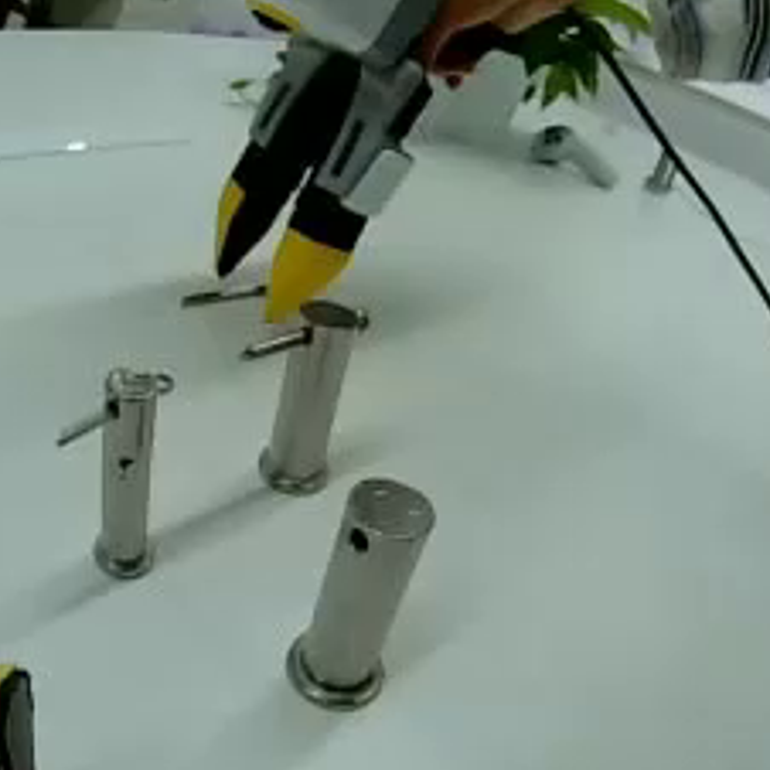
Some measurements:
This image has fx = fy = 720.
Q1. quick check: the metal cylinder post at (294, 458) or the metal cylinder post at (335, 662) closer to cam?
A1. The metal cylinder post at (335, 662)

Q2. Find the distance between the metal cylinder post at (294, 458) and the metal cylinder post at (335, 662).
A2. 8.4 centimeters

